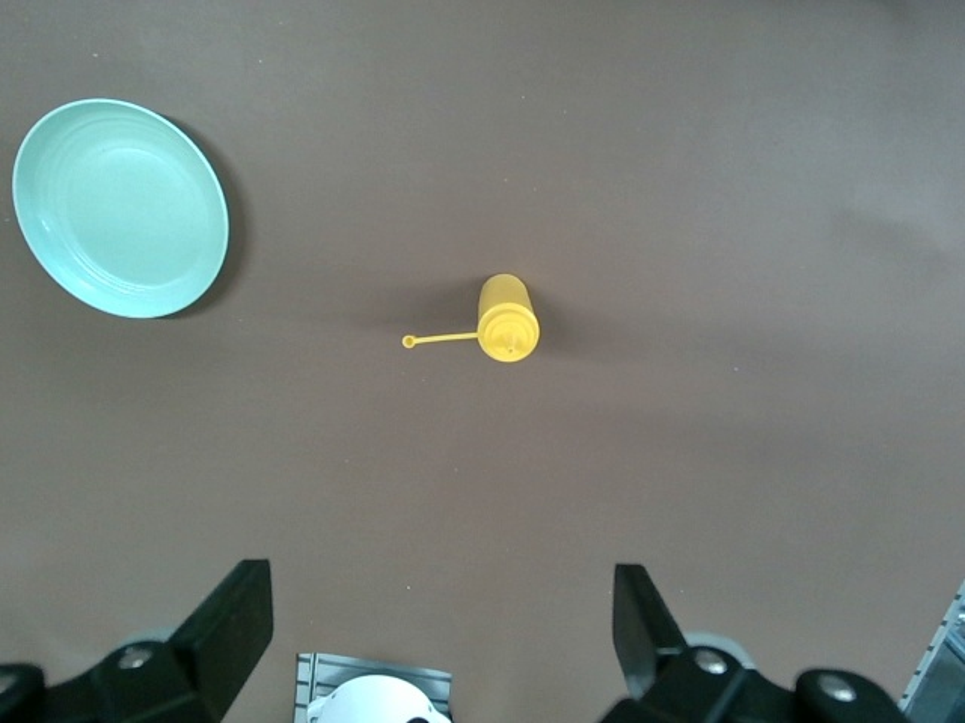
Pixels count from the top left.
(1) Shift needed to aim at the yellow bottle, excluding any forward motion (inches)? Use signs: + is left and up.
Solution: [-1.1, 2.0]
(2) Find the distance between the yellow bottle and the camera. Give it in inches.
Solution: 17.3
